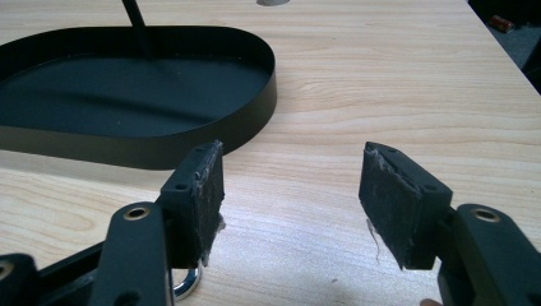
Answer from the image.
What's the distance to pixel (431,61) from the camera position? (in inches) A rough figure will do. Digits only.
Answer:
10
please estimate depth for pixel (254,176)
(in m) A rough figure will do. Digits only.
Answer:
0.17
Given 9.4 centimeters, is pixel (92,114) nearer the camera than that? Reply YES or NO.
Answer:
NO
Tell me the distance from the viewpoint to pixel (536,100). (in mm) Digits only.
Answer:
202
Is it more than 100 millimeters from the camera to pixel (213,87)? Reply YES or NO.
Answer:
YES
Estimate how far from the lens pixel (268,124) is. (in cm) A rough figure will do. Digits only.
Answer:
21
